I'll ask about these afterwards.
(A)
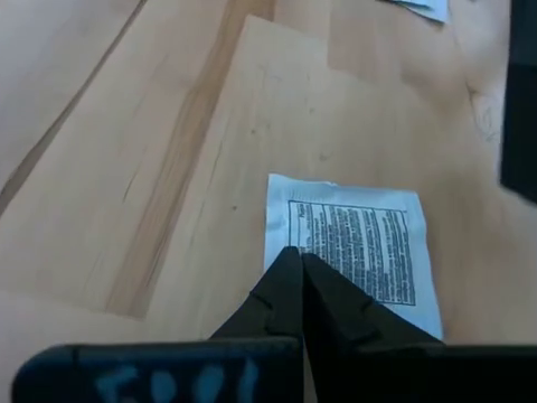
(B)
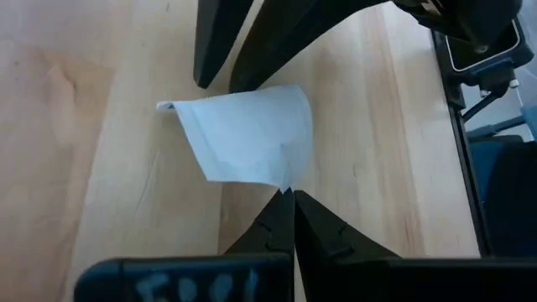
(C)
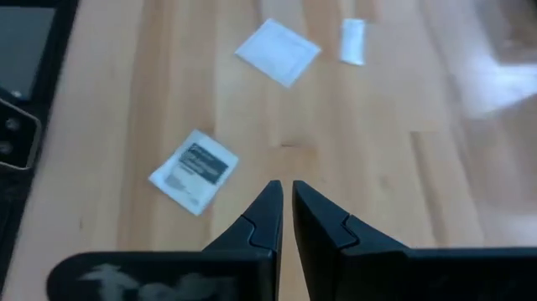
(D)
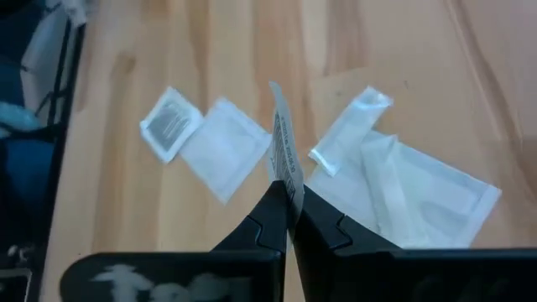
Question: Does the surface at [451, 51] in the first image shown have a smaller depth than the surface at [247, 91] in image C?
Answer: Yep

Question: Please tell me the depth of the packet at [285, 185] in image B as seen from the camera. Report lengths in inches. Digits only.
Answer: 4.6

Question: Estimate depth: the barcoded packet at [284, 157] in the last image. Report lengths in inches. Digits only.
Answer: 4.1

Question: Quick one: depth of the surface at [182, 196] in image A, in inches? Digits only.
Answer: 4.9

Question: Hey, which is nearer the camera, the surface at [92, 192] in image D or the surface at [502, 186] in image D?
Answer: surface at [502, 186] in image D

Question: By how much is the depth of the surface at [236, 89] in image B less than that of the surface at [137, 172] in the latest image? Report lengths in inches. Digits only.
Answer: 5.0

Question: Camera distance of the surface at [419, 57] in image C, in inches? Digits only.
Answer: 11.1

